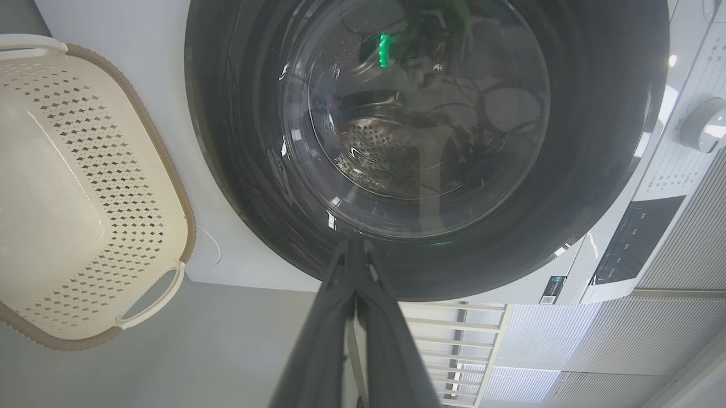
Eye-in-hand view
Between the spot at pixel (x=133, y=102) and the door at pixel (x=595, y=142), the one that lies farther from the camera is the spot at pixel (x=133, y=102).
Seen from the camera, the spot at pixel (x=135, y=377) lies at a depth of 0.433 meters.
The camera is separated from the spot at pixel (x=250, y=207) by 0.350 meters.
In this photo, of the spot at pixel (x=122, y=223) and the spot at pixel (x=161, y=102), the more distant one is the spot at pixel (x=122, y=223).
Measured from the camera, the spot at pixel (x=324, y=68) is 0.311 meters away.
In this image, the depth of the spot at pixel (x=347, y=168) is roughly 0.373 meters.
